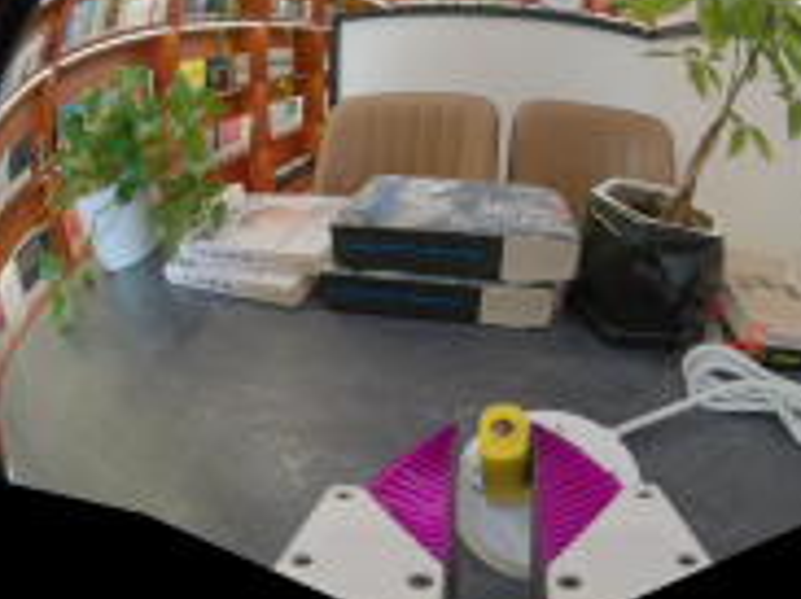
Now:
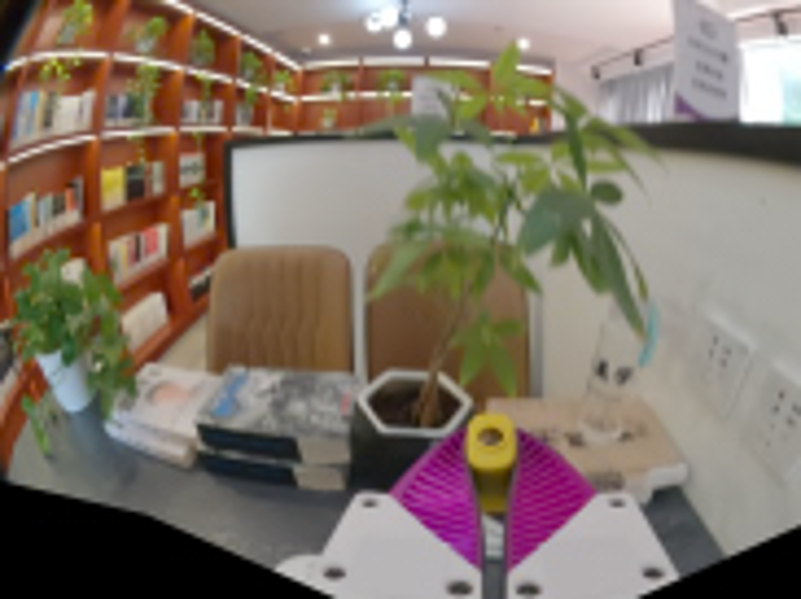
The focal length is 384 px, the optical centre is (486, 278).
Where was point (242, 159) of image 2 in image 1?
[352, 32]
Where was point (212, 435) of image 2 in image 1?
[357, 242]
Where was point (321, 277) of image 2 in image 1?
[464, 125]
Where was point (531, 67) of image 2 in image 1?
out of view
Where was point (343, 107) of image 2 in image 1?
hidden
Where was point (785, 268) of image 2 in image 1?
out of view
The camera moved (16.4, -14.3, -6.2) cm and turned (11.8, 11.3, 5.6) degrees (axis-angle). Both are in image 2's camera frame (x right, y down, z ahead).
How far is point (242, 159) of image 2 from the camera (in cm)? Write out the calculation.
Match in image 1: (352, 32)
Lens distortion: too large to triangulate
Estimated depth ≈ 122.7 cm
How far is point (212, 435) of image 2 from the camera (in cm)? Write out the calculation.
Match in image 1: (357, 242)
Lens distortion: too large to triangulate
Estimated depth ≈ 33.6 cm
